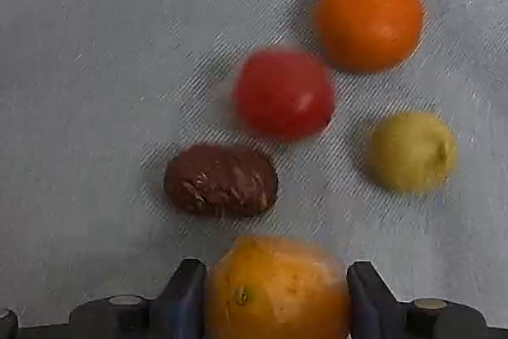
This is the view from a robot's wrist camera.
1. Let me know the depth of the small yellow fruit at [414, 150]. Measure in centimeters.
17.9
2. I'm curious how wide the small yellow fruit at [414, 150] is. Measure in centimeters.
2.7
3. What's the depth of the orange at [369, 13] in this frame? Measure in centimeters.
18.8
